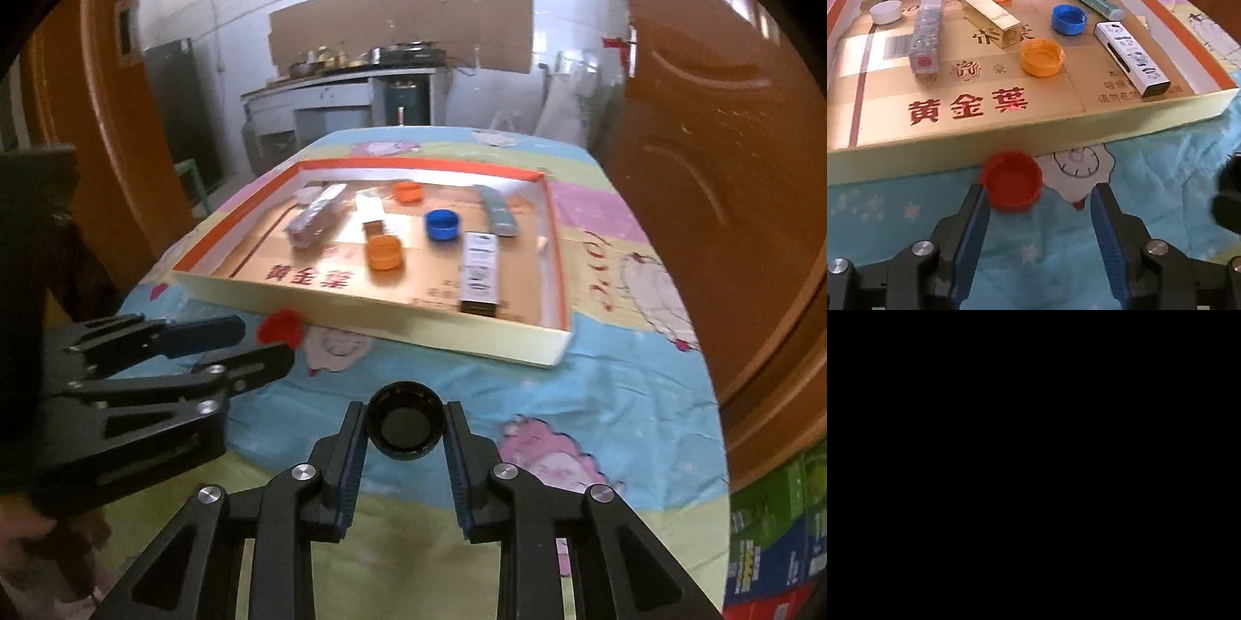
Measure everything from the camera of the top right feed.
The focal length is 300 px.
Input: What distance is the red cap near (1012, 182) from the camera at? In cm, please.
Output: about 14.5 cm
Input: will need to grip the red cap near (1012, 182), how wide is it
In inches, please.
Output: about 1.2 in
